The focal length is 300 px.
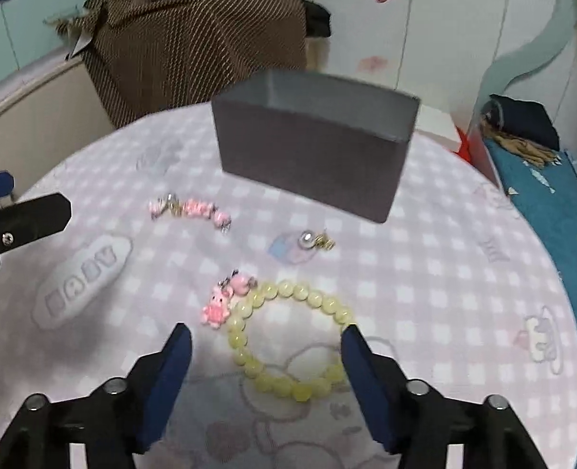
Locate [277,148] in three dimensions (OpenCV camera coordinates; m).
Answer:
(-0.007, -0.060, 0.201)

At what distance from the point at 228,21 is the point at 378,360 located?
700 millimetres

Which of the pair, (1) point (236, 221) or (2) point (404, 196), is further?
(2) point (404, 196)

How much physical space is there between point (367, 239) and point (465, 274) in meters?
0.07

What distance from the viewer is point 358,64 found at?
1.13 m

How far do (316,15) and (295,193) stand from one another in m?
1.02

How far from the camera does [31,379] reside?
0.12m

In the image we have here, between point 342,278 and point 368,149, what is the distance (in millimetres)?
80

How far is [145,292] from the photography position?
166 millimetres

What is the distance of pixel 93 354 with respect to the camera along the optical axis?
13.5 cm

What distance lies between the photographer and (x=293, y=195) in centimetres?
22.5

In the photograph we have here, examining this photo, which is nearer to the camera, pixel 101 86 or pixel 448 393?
pixel 448 393

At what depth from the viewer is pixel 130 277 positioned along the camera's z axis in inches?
6.80

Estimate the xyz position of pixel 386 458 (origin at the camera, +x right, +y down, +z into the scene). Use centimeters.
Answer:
(4.9, 10.4, 10.5)

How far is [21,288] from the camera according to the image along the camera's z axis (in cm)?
16.1

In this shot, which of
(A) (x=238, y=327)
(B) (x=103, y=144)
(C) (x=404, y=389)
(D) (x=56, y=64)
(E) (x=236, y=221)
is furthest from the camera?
(D) (x=56, y=64)

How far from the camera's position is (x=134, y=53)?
589mm
